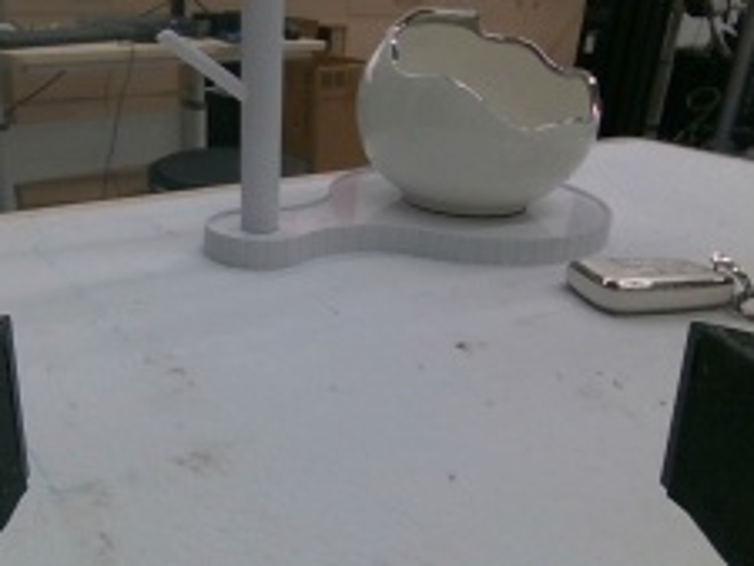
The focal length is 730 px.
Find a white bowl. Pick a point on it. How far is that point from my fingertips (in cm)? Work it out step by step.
Where the fingertips would meet: at (333, 363), depth ≈ 11.4 cm
White bowl: at (477, 118), depth ≈ 36.7 cm
Forward = object depth - fingertip depth = 36.7 - 11.4 = 25.3 cm
Right of the fingertips ≈ 9.4 cm
Down from the fingertips ≈ -10.7 cm
Distance = sqrt(forward^2 + right^2 + down^2) = sqrt(25.3^2 + 9.4^2 + (-10.7)^2) = 29.0 cm
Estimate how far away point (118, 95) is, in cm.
188.9
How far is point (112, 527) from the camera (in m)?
0.194
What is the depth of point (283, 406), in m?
0.251
